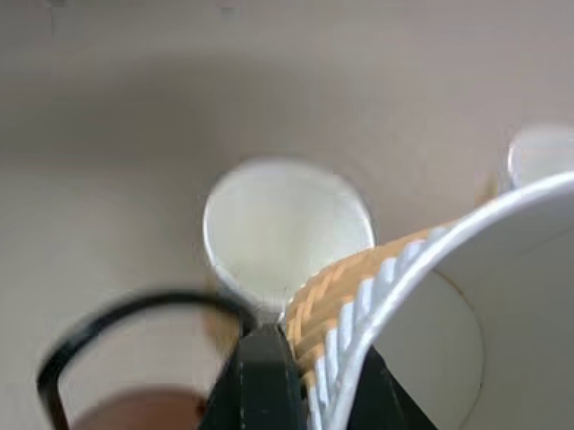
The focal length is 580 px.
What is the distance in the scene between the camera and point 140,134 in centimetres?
36.2

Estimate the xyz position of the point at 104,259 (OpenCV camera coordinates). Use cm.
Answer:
(-9.9, 2.4, 30.9)

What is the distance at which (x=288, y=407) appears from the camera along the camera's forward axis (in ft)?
0.210

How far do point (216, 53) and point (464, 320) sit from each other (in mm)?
328

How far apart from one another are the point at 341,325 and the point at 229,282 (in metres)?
0.167

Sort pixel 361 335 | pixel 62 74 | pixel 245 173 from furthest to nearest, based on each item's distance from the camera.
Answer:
pixel 62 74
pixel 245 173
pixel 361 335

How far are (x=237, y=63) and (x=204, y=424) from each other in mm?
377

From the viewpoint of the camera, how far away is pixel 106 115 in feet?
1.191

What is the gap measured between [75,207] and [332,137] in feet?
0.580

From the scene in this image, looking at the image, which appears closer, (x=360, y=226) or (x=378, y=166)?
(x=360, y=226)

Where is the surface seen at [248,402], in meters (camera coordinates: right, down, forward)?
(-0.004, 0.021, 0.065)

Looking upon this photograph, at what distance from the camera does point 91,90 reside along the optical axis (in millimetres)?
371

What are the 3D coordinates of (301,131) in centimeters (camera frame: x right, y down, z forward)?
(0.9, -5.5, 40.0)

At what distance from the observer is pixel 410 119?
43.5 centimetres

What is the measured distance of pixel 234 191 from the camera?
0.259 meters

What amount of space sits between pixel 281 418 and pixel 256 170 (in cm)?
20.6

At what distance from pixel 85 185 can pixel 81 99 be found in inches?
2.64

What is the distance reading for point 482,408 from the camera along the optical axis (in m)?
0.134

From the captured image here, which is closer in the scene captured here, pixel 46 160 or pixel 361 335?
pixel 361 335

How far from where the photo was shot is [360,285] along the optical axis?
0.075 m

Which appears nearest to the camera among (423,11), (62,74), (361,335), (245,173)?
(361,335)

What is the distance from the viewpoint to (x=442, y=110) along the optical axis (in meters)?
0.449
